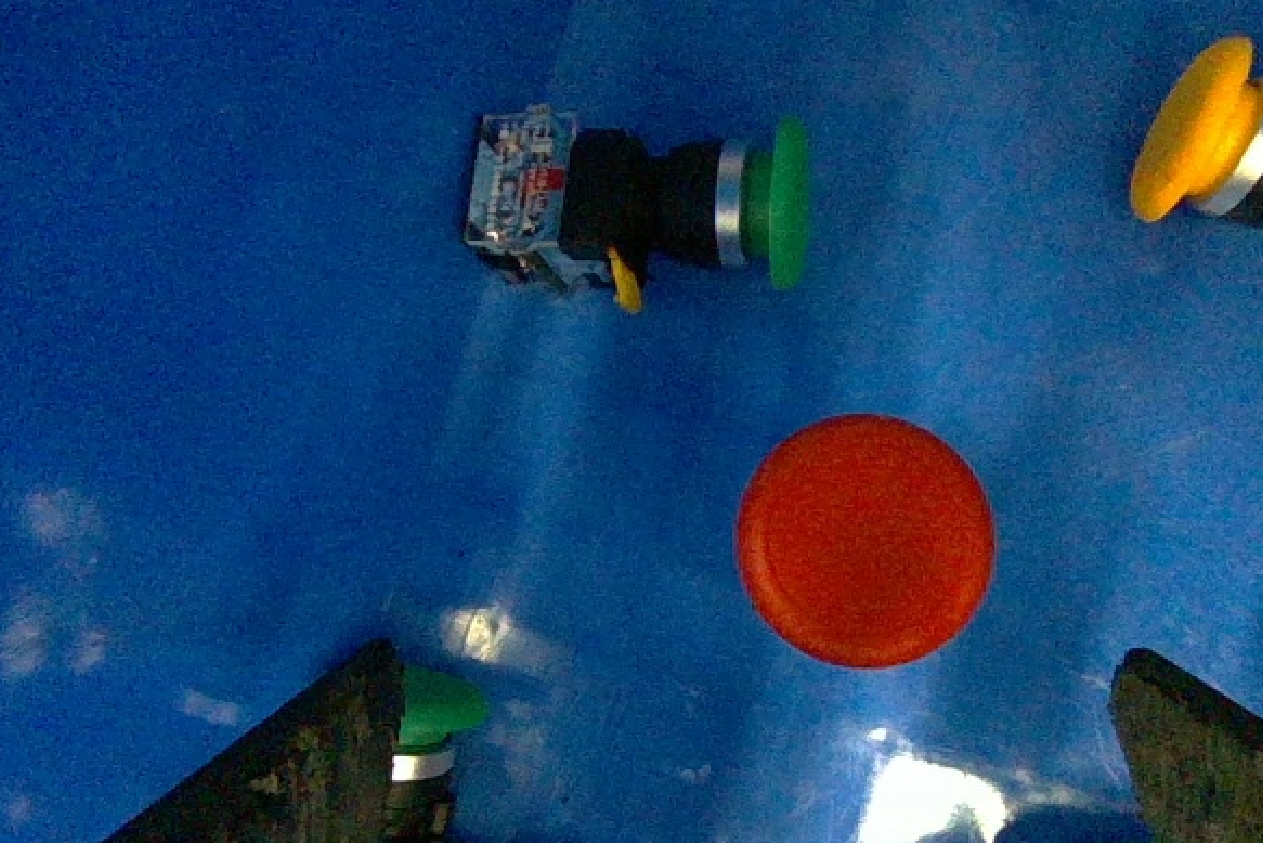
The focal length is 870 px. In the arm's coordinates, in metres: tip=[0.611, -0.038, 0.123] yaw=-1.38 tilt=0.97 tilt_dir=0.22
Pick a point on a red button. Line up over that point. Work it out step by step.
Red button: pixel (867, 538)
Where the gripper would land: (717, 775)
Error right in the image ~ 0.018 m
Error up in the image ~ 0.022 m
Image right, in the arm's axes = (cos(yaw), sin(yaw)) = (cos(-1.38), sin(-1.38)) = (0.190, -0.982)
Image up, in the arm's axes = (-sin(yaw), cos(yaw)) = (0.982, 0.190)
Move = error right * image right + error up * image up = 0.018 * (0.190, -0.982) + 0.022 * (0.982, 0.190) = (0.025, -0.013) m
Goal = tip + move = (0.611, -0.038) + (0.025, -0.013) = (0.636, -0.051) m
Distance to move = sqrt(0.025**2 + (-0.013)**2) = 0.028 m
Lined up before the move (within 0.02 m)? 0.028 >= 0.02, so no
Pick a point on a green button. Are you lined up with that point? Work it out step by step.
Green button: pixel (672, 198)
Where the gripper would land: (717, 775)
Error right in the image ~ -0.011 m
Error up in the image ~ 0.115 m
Image right, in the arm's axes = (cos(yaw), sin(yaw)) = (cos(-1.38), sin(-1.38)) = (0.190, -0.982)
Image up, in the arm's axes = (-sin(yaw), cos(yaw)) = (0.982, 0.190)
Move = error right * image right + error up * image up = -0.011 * (0.190, -0.982) + 0.115 * (0.982, 0.190) = (0.111, 0.033) m
Goal = tip + move = (0.611, -0.038) + (0.111, 0.033) = (0.722, -0.005) m
Distance to move = sqrt(0.111**2 + 0.033**2) = 0.116 m
Lined up (within 0.02 m)? 0.116 >= 0.02, so no
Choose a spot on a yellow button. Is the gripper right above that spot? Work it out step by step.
Yellow button: pixel (1216, 124)
Where the gripper would land: (717, 775)
Error right in the image ~ 0.100 m
Error up in the image ~ 0.118 m
Image right, in the arm's axes = (cos(yaw), sin(yaw)) = (cos(-1.38), sin(-1.38)) = (0.190, -0.982)
Image up, in the arm's axes = (-sin(yaw), cos(yaw)) = (0.982, 0.190)
Move = error right * image right + error up * image up = 0.100 * (0.190, -0.982) + 0.118 * (0.982, 0.190) = (0.135, -0.076) m
Goal = tip + move = (0.611, -0.038) + (0.135, -0.076) = (0.746, -0.114) m
Distance to move = sqrt(0.135**2 + (-0.076)**2) = 0.155 m
Lined up (within 0.02 m)? 0.155 >= 0.02, so no
